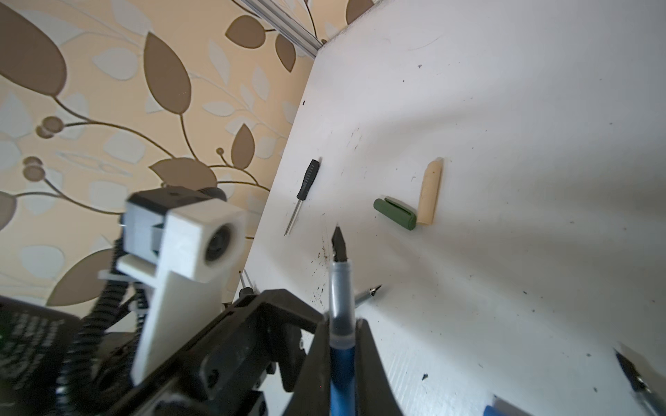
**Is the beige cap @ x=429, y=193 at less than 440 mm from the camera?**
yes

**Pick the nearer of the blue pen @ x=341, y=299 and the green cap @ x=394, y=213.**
the blue pen

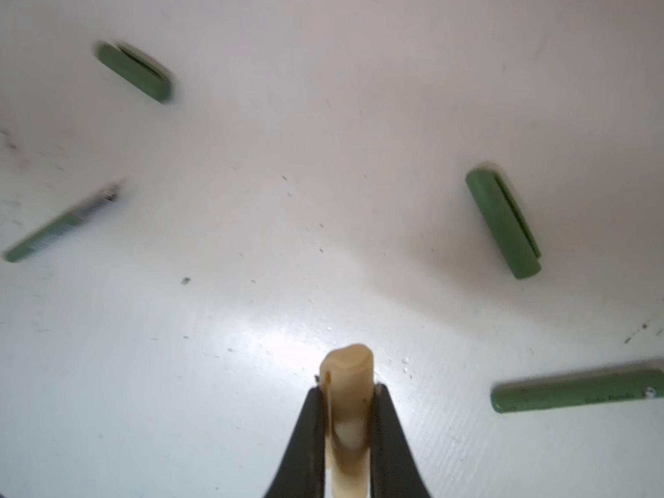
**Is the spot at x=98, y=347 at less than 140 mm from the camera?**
no

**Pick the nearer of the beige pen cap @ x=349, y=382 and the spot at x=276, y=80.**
the beige pen cap @ x=349, y=382

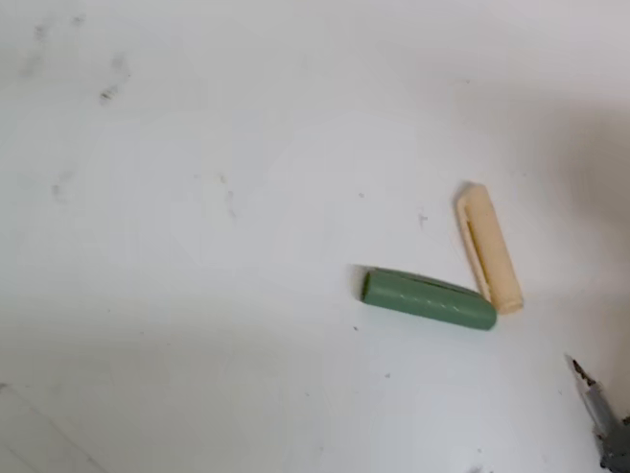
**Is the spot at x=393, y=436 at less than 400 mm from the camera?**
yes

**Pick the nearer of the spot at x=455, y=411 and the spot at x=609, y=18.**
the spot at x=455, y=411

